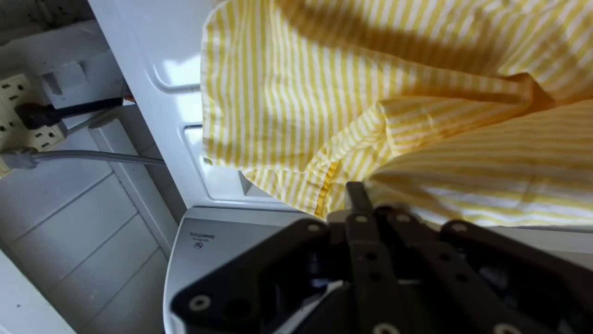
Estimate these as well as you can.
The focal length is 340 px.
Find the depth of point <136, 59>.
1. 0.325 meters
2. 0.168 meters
1
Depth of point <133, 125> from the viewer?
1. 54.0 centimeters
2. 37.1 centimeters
1
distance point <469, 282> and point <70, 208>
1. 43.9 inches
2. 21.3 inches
2
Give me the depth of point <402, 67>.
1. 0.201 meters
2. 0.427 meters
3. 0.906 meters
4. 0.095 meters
1
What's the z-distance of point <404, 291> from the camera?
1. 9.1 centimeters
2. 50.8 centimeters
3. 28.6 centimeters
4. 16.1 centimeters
1
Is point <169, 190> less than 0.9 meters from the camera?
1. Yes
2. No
1
